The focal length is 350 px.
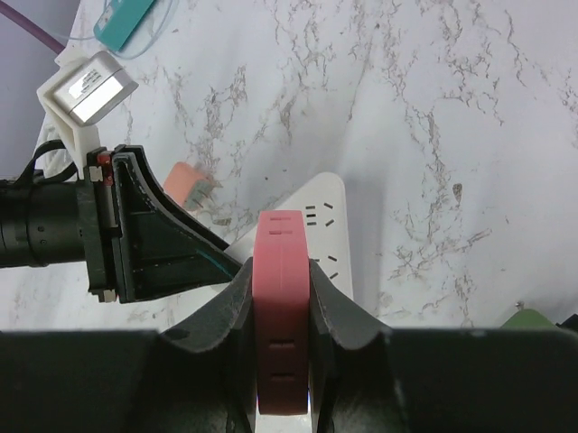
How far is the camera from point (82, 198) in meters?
0.215

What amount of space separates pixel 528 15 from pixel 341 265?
24.8 cm

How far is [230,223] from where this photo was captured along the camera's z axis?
390 millimetres

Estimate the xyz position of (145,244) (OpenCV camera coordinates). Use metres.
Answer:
(-0.096, 0.019, 0.239)

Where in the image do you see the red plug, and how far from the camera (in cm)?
[282,325], 11.0 cm

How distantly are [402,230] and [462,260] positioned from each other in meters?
0.052

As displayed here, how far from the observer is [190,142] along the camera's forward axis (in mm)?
441

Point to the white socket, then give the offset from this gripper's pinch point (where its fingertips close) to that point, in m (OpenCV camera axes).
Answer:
(326, 216), offset (0.032, -0.021, 0.127)

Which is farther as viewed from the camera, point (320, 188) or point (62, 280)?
point (62, 280)

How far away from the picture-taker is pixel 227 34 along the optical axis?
0.439m

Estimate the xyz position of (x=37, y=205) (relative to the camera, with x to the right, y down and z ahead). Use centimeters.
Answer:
(-15.9, -0.8, 22.2)

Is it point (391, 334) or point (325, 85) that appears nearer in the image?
point (391, 334)

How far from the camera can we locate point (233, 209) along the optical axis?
1.284 feet

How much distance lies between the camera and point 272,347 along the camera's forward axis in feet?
0.366

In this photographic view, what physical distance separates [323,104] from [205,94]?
0.168m

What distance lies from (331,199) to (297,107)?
0.463ft

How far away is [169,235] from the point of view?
244 millimetres

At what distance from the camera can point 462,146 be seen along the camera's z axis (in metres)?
0.286

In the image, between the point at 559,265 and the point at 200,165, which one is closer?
the point at 559,265
